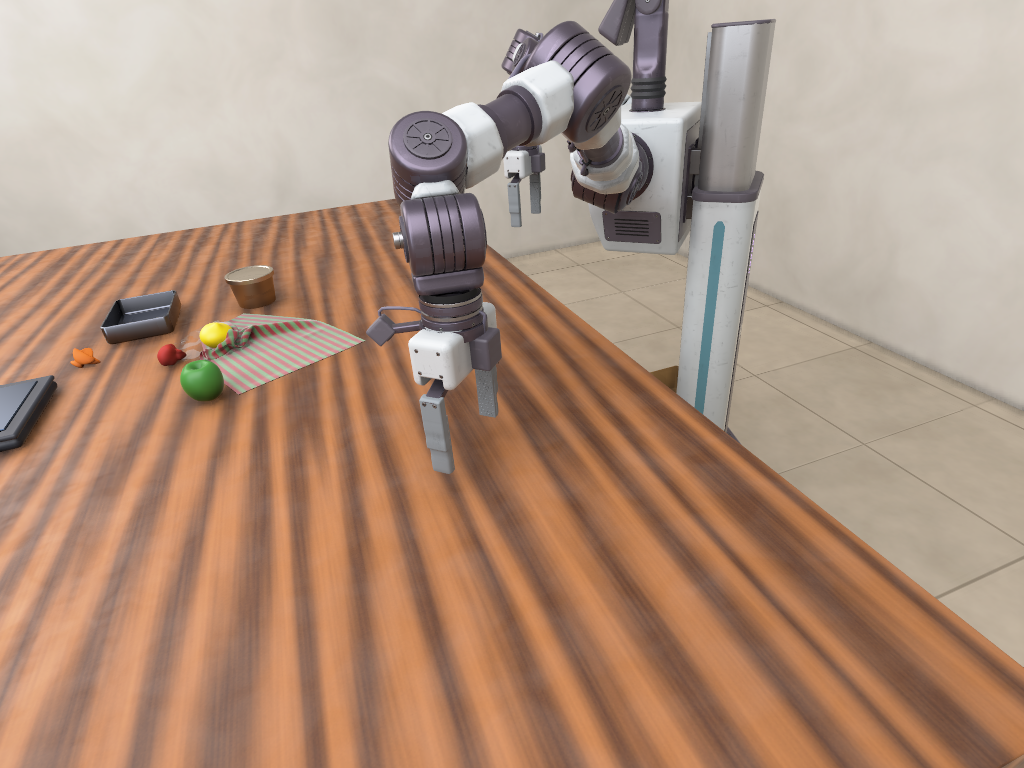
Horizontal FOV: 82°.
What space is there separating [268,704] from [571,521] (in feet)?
0.99

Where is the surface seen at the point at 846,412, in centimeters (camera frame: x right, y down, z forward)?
(115.6, 9.8, 202.2)

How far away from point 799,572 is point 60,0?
3364 mm

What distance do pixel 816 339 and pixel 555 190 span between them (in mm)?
1814

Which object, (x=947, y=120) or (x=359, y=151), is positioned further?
(x=359, y=151)

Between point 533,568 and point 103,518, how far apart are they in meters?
0.48

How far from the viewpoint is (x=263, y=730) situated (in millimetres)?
426

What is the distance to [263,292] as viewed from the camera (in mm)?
1143

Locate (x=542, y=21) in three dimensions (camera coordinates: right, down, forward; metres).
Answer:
(0.164, -1.944, 3.140)

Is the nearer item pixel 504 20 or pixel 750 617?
pixel 750 617

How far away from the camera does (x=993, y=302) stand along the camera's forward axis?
6.457ft

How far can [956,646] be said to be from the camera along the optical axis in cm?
44.7

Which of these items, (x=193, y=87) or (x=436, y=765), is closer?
(x=436, y=765)

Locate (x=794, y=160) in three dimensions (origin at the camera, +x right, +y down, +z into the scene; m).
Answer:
(1.251, -0.989, 2.591)

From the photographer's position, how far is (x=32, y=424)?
0.81 meters

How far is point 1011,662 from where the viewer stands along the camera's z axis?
434mm

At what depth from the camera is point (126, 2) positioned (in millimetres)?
2510

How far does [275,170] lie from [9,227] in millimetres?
1211

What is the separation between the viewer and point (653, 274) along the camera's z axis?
3.29 meters

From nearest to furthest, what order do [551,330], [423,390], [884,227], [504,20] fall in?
1. [423,390]
2. [551,330]
3. [884,227]
4. [504,20]

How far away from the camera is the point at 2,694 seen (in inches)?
18.31

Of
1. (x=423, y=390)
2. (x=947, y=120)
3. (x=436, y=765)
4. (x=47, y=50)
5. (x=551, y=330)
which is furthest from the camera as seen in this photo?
(x=47, y=50)

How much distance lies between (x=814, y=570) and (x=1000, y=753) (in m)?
0.16
